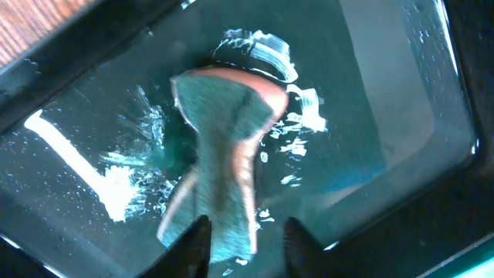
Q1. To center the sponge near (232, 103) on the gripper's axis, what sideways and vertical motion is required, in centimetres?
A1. left: 0.5 cm and up: 4.0 cm

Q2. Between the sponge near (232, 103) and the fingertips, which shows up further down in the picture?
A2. the fingertips

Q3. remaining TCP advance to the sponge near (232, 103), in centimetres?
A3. 2.8 cm

